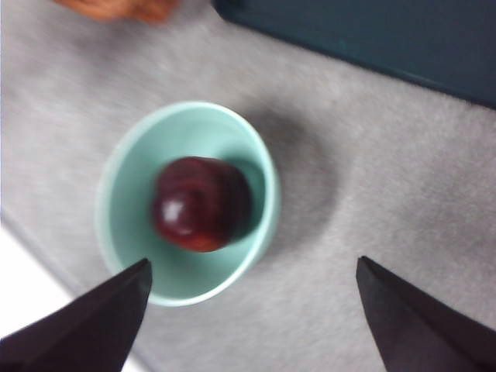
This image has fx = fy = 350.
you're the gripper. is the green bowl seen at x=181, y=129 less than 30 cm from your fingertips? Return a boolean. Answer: True
